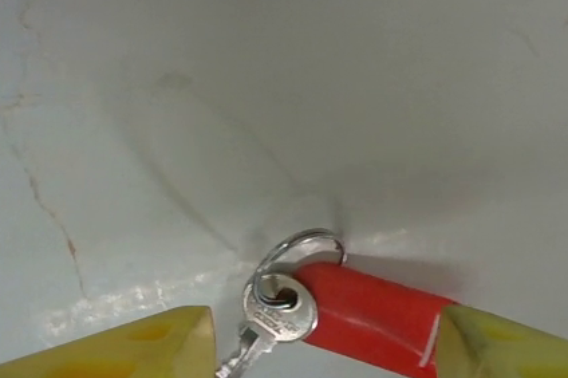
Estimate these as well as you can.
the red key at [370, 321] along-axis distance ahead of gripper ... 20 millimetres
